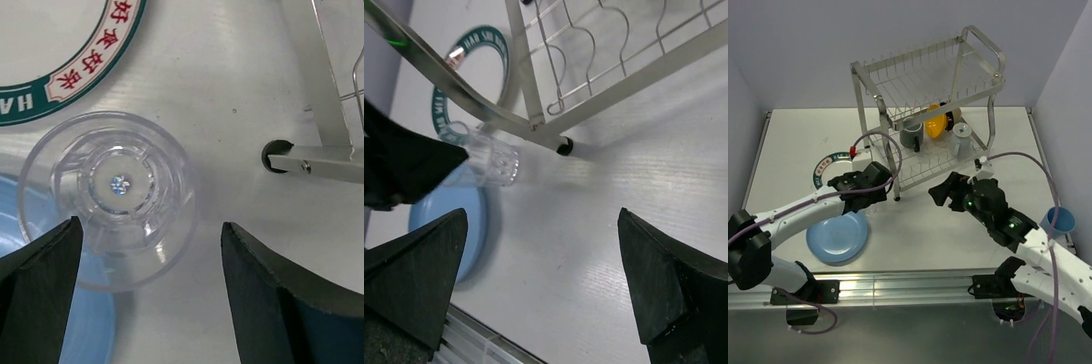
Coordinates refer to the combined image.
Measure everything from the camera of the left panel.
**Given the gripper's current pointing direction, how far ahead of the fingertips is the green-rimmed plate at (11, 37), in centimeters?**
13.9 centimeters from the fingertips.

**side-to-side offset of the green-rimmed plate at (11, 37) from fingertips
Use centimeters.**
Should be 9.6 centimeters left.

